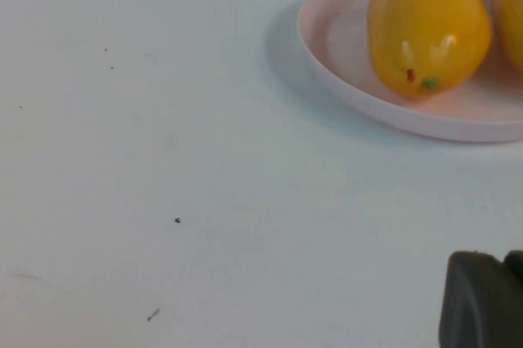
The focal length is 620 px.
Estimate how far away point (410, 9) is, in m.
0.322
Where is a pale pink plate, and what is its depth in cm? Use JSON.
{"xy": [499, 106], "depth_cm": 34.8}
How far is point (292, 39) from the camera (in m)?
0.403
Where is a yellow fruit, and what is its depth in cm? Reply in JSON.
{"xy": [428, 19], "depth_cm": 31.5}
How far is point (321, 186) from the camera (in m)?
0.301
